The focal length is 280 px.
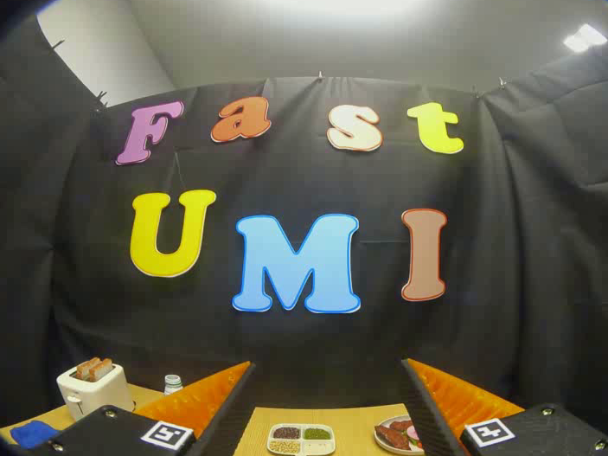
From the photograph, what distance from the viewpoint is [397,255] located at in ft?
2.48

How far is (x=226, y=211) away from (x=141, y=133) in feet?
1.84

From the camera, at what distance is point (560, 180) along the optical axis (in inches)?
22.33

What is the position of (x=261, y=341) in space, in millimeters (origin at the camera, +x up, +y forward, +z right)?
(-353, 718, -123)

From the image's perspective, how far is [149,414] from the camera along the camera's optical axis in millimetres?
71

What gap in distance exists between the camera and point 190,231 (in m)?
0.81

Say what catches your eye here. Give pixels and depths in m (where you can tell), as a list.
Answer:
- small white divided dish (301, 441): 0.470 m
- white toaster (93, 388)
- blue cloth (34, 433)
- small bottle (173, 382): 0.485 m

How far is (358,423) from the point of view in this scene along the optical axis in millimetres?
564

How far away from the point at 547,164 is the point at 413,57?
1.42 m

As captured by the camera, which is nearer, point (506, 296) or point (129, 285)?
point (506, 296)

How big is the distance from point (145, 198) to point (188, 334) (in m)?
0.52

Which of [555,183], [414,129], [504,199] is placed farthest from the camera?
[414,129]

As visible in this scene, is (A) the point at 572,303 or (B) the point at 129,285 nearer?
(A) the point at 572,303

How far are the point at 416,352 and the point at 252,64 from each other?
218.4 centimetres

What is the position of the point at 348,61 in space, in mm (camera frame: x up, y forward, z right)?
(1339, 1639, 264)

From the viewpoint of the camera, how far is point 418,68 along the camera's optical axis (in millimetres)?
1577

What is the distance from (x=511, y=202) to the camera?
712 millimetres

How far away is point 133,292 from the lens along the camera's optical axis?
769mm
